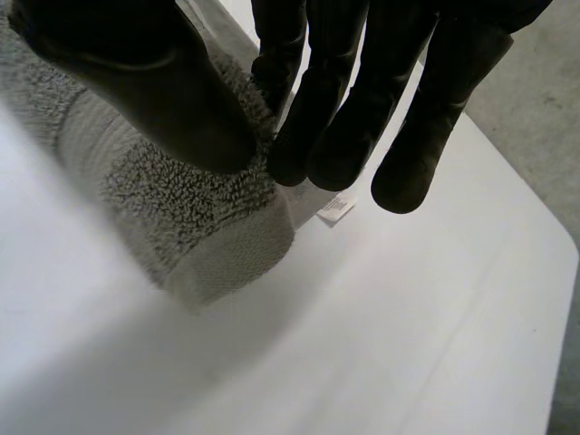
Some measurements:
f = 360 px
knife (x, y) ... knife not found
point [468, 110] to point [365, 194] dist (centimeters) ... 41.4
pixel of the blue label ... not visible
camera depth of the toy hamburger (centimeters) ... toy hamburger not visible
point [536, 73] distance from viewpoint (centimeters) ... 57.4
Euclidean the white label at [333, 208]–point [528, 112] (centimeters) ... 47.5
